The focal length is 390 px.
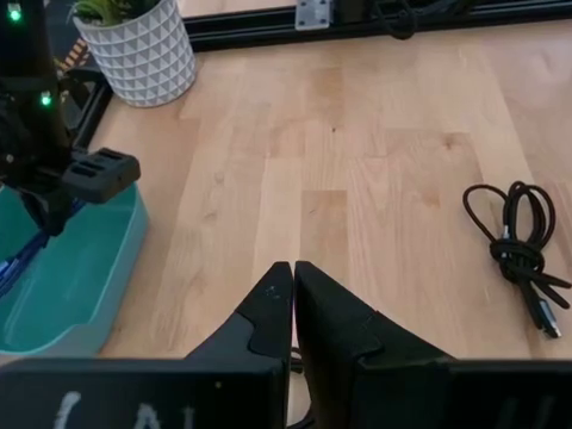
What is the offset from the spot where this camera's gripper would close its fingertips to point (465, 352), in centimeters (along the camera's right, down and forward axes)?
(14.2, 9.1, 21.0)

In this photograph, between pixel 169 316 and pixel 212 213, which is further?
pixel 212 213

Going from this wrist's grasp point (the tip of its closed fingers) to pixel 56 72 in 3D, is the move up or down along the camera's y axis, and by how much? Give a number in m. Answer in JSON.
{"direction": "up", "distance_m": 0.125}

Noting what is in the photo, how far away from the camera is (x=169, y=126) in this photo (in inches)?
20.33

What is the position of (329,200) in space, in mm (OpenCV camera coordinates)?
(46, -15, 420)

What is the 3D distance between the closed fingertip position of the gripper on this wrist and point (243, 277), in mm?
275

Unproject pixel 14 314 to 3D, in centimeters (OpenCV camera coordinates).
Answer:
(-27.7, 10.2, 37.0)

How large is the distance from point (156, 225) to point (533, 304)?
362mm

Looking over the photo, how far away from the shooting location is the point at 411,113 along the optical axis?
48.0cm

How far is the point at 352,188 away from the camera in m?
0.426

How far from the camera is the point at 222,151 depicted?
1.569 feet

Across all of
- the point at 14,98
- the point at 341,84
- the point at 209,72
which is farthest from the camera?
the point at 209,72

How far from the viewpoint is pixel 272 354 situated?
0.193 ft

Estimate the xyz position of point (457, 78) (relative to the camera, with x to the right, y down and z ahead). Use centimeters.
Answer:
(21.6, -17.3, 50.7)

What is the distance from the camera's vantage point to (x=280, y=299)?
80 millimetres

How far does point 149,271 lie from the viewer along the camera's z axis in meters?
0.392

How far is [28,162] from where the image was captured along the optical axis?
0.271 m

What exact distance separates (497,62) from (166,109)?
0.443 m

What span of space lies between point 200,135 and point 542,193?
0.380 metres

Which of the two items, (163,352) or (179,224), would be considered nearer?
(163,352)

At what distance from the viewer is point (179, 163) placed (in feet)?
1.559

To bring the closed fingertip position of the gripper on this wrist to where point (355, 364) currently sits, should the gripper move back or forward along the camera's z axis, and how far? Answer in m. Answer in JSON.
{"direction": "back", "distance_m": 0.050}

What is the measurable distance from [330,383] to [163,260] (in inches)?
13.87

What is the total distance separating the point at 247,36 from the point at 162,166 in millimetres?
258

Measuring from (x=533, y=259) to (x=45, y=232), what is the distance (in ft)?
1.394

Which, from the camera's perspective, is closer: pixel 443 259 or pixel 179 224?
pixel 443 259

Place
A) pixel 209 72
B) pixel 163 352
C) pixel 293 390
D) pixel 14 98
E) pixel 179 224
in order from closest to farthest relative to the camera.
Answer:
pixel 14 98 < pixel 293 390 < pixel 163 352 < pixel 179 224 < pixel 209 72
